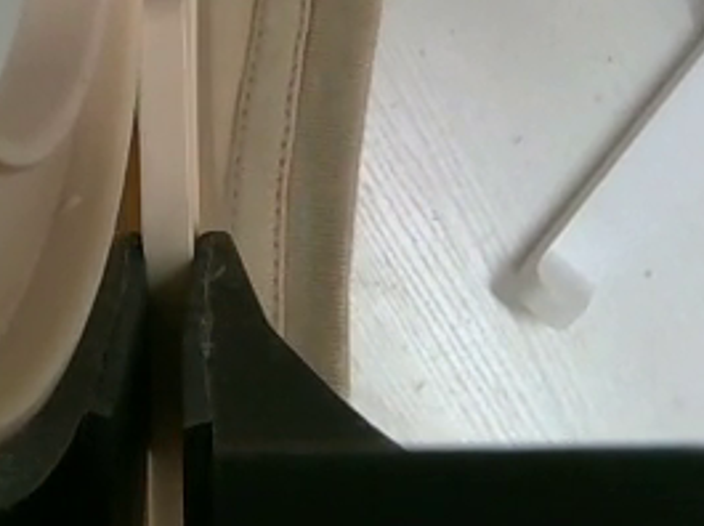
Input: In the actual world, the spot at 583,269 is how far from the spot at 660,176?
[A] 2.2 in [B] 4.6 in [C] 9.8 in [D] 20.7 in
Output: A
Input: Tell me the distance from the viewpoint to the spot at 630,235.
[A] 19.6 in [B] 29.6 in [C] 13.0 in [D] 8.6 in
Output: A
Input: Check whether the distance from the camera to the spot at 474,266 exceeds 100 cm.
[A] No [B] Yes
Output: A
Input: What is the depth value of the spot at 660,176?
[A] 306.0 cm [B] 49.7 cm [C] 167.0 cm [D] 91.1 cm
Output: B
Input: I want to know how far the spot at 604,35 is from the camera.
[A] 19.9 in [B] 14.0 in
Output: A
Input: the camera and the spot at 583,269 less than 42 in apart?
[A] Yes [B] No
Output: A
